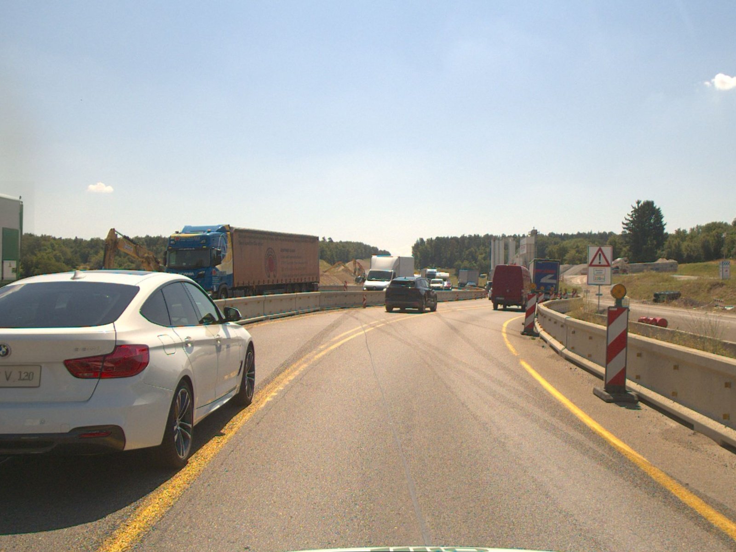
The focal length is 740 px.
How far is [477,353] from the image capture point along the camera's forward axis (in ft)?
51.4

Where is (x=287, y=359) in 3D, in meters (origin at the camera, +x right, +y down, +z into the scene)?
(-1.48, 1.47, 13.74)

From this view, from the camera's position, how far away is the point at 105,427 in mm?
4374

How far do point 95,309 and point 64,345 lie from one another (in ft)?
1.86

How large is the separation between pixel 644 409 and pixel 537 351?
6.95 metres

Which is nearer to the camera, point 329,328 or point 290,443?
point 290,443

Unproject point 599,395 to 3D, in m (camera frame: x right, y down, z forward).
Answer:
(3.19, 1.58, 10.16)

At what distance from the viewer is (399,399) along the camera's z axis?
9425 millimetres

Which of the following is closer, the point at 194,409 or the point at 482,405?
the point at 194,409

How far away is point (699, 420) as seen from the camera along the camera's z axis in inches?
312

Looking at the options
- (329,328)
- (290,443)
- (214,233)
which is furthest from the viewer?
(214,233)

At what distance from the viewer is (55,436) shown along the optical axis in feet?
13.5

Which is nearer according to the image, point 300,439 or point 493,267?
point 300,439

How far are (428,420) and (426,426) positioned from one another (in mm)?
370

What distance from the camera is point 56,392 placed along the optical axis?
4185 mm

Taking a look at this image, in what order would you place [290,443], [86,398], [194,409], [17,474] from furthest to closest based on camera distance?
[290,443], [194,409], [86,398], [17,474]

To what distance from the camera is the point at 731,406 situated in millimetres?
7342

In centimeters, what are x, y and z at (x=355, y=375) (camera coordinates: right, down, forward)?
(-19, 152, 1187)

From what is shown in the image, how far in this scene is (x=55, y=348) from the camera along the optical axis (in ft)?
13.9

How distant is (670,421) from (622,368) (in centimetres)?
173

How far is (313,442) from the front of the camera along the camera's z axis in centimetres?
699

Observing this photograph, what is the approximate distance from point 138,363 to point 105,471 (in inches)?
30.9

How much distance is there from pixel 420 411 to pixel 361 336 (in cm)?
1104
